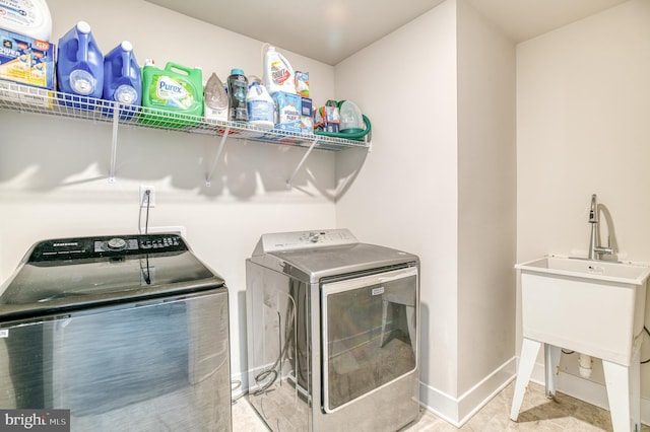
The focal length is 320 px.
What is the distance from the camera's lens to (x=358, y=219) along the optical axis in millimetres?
2398

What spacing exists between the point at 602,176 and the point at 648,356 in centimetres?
106

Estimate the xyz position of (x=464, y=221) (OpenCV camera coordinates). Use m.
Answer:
(0.81, 0.03, 1.82)

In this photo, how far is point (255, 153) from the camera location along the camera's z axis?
2123 millimetres

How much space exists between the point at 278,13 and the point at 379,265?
1.57 metres

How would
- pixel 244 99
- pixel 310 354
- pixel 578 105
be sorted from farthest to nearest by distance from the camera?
1. pixel 578 105
2. pixel 244 99
3. pixel 310 354

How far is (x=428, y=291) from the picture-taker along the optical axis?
1.93 m

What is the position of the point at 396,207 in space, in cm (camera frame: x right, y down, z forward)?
(48, -6, 211)

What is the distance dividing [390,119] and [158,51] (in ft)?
4.73

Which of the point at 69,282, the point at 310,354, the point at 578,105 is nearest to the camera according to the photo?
the point at 69,282

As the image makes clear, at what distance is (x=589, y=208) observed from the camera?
1984 millimetres

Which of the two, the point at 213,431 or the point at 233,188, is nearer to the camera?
the point at 213,431

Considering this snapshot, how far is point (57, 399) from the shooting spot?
2.64ft

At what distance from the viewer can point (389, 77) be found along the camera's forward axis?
6.94ft

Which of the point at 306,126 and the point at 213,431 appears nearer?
the point at 213,431

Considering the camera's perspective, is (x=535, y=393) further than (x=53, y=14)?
Yes

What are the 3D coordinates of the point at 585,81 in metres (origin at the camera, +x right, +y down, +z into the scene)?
(1.64, -0.85, 1.99)

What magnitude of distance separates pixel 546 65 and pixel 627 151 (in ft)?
2.48

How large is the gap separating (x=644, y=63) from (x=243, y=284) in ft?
8.89

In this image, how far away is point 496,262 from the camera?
211 centimetres

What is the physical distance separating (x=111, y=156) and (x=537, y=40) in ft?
9.12

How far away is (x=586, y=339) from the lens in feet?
5.19

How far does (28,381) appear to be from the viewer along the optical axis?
2.55ft
